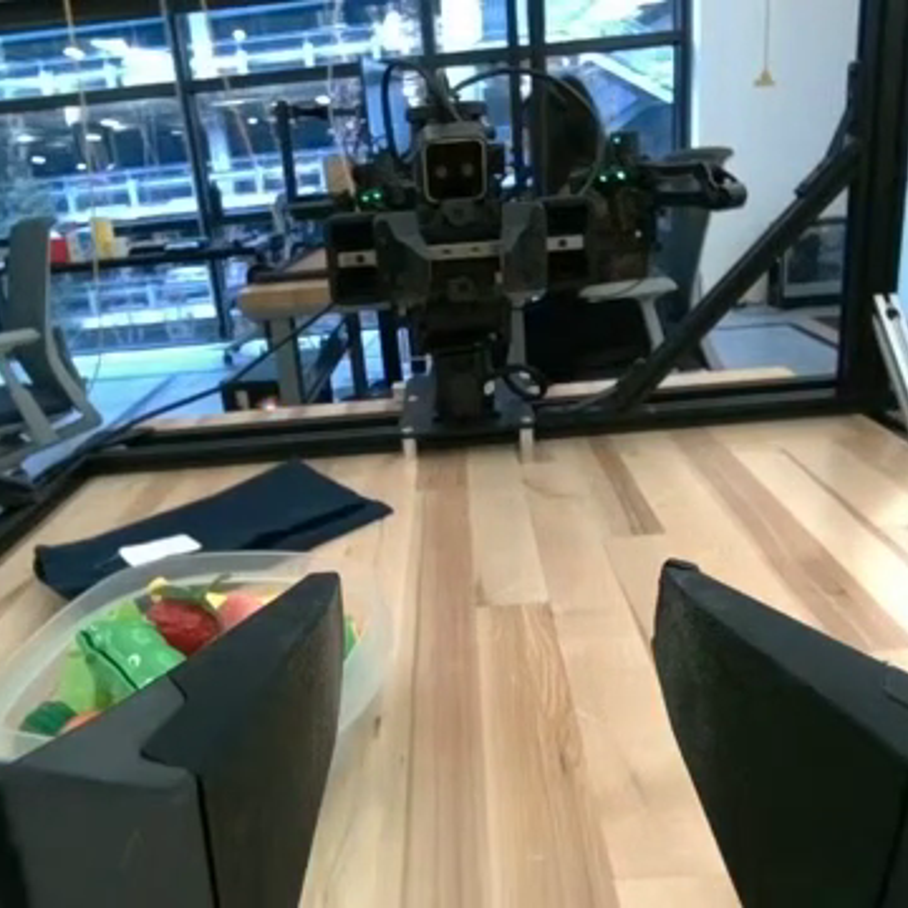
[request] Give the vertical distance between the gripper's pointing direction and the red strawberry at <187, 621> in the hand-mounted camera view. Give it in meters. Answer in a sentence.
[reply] Moving 0.159 meters down aligns it.
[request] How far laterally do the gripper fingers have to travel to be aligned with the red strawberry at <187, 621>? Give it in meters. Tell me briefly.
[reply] About 0.126 meters to the left.
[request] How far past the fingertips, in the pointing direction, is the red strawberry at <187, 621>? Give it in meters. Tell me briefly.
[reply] Still 0.260 meters.
